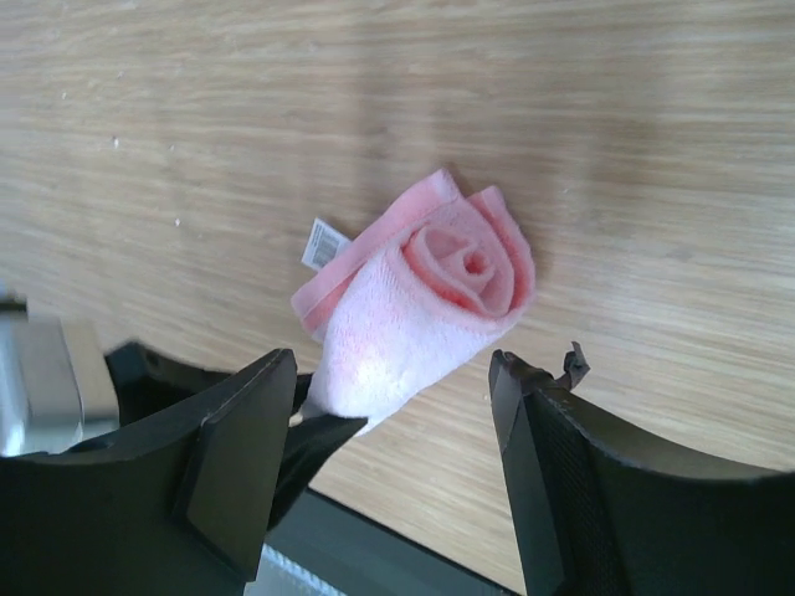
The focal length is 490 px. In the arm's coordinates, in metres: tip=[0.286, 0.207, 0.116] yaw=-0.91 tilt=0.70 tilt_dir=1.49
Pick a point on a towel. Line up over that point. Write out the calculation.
Towel: pixel (431, 284)
Where the gripper would land: (474, 287)
Gap right in the image ≈ -0.014 m
Gap up in the image ≈ 0.001 m
Image right, in the arm's axes = (cos(yaw), sin(yaw)) = (cos(-0.91), sin(-0.91)) = (0.614, -0.790)
Image up, in the arm's axes = (-sin(yaw), cos(yaw)) = (0.790, 0.614)
Move = gap right × image right + gap up × image up = -0.014 × (0.614, -0.790) + 0.001 × (0.790, 0.614) = (-0.008, 0.012) m
New position = tip + move = (0.286, 0.207) + (-0.008, 0.012) = (0.278, 0.219) m
Length of the move = √((-0.008)² + 0.012²) = 0.014 m
Already lined up (within 0.02 m)? 0.014 < 0.02, so yes
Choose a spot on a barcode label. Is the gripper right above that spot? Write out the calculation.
Barcode label: pixel (327, 242)
Where the gripper would land: (474, 287)
Gap right in the image ≈ -0.108 m
Gap up in the image ≈ -0.010 m (as if seen from straight overhead; perspective puts the point's pixel above the landing spot)
Image right, in the arm's axes = (cos(yaw), sin(yaw)) = (cos(-0.91), sin(-0.91)) = (0.614, -0.790)
Image up, in the arm's axes = (-sin(yaw), cos(yaw)) = (0.790, 0.614)
Move = gap right × image right + gap up × image up = -0.108 × (0.614, -0.790) + (-0.010) × (0.790, 0.614) = (-0.074, 0.079) m
New position = tip + move = (0.286, 0.207) + (-0.074, 0.079) = (0.212, 0.286) m
Length of the move = √((-0.074)² + 0.079²) = 0.108 m
Lined up (within 0.02 m)? 0.108 ≥ 0.02, so no
